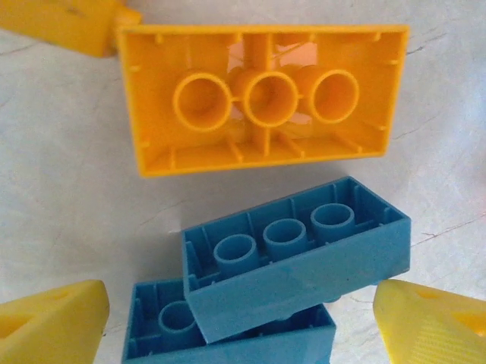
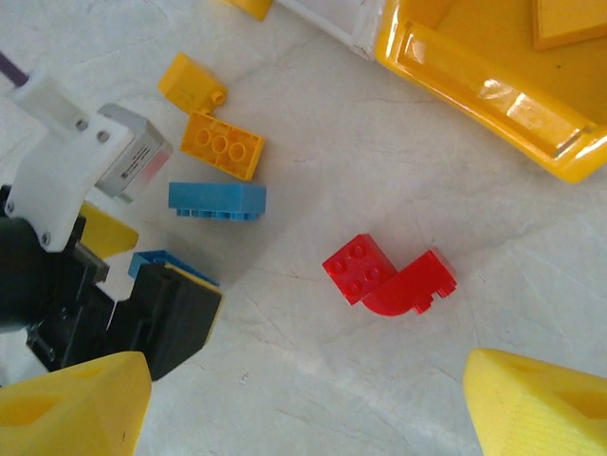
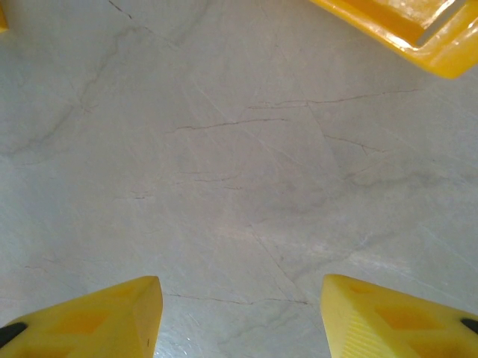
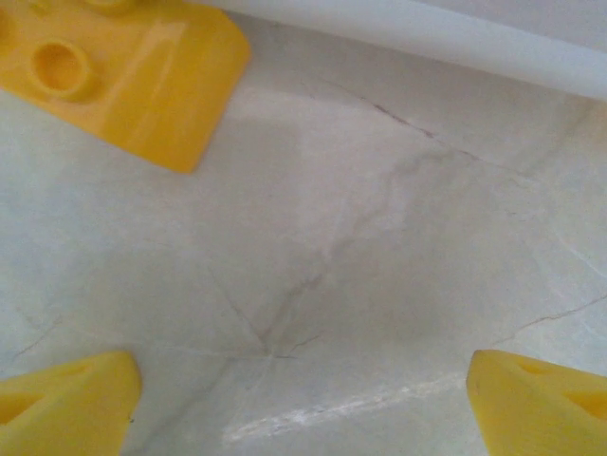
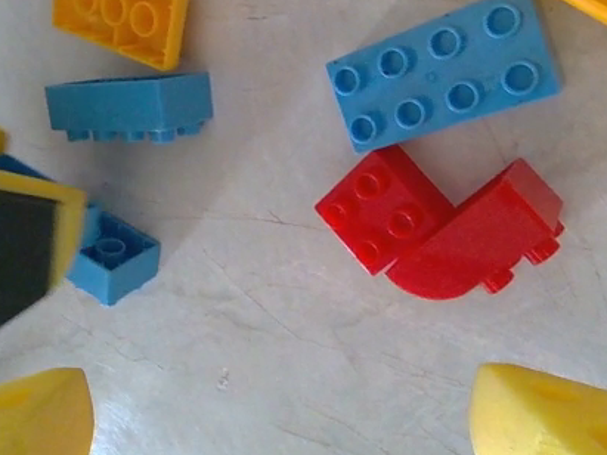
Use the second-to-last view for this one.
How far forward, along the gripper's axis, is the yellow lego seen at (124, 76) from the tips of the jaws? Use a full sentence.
Moving straight along its axis, the tool tip reaches the level of the yellow lego seen at (124, 76) after 0.6 cm.
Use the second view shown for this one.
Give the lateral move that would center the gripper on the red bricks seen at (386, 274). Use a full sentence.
Measured left/right from the fingertips, the red bricks seen at (386, 274) sits 4.8 cm right.
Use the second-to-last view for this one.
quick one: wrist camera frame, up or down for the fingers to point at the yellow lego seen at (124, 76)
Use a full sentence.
As shown by the wrist cam, the gripper reaches the yellow lego seen at (124, 76) in aim by moving up.
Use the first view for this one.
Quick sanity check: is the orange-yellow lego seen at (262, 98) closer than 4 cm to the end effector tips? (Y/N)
N
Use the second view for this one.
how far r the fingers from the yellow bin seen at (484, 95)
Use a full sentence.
From the end effector fingertips to the yellow bin seen at (484, 95) it is 15.4 cm.
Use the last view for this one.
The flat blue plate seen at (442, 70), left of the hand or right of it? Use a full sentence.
For alignment with the flat blue plate seen at (442, 70), the direction of travel is right.
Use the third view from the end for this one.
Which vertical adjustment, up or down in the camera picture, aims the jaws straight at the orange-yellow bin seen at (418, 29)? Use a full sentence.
Aiming the end effector at the orange-yellow bin seen at (418, 29) requires, in the camera image, a move up.
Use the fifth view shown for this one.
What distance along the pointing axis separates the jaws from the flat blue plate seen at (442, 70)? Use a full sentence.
The flat blue plate seen at (442, 70) lies ahead of the gripper tips, along the gripper axis, by 10.0 cm.
